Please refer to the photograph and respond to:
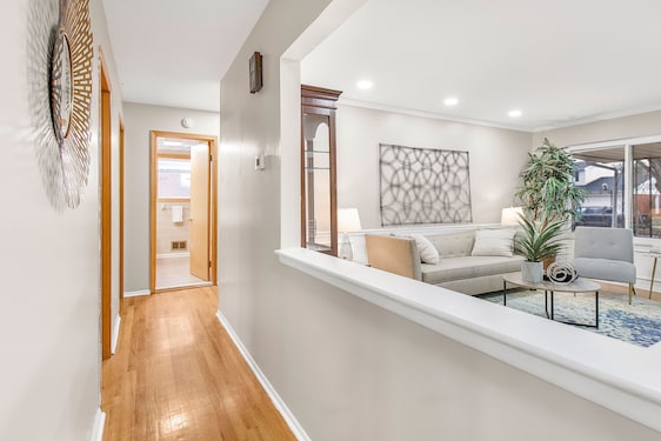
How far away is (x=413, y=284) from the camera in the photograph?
1.16 m

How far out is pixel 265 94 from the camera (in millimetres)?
2202

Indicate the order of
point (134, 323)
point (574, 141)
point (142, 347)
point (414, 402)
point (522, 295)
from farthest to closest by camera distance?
point (574, 141)
point (522, 295)
point (134, 323)
point (142, 347)
point (414, 402)

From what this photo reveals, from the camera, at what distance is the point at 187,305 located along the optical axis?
4.02 m

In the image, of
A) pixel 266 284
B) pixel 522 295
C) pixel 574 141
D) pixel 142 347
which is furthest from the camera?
pixel 574 141

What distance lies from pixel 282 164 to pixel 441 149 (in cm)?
384

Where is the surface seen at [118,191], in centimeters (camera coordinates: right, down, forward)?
(-213, -29, 348)

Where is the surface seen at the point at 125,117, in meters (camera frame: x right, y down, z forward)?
(-2.54, -1.28, 4.28)

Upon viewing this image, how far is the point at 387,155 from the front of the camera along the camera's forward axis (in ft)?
15.6

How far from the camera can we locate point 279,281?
6.70 feet

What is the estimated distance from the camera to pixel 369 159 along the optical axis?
15.2 ft

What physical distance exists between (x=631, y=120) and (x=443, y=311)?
6.10 metres

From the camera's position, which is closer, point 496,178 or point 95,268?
point 95,268

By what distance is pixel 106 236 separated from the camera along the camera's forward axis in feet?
8.71

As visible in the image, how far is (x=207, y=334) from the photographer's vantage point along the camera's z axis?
316 cm

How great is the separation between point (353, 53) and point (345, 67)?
33cm

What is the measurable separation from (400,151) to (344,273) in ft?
12.5

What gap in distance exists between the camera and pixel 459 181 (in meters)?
5.33

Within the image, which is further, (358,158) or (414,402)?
(358,158)

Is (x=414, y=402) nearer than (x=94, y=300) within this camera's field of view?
Yes

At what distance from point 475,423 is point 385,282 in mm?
468

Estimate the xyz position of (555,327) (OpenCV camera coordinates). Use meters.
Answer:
(0.49, 0.23, 0.76)

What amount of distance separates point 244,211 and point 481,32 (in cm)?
231
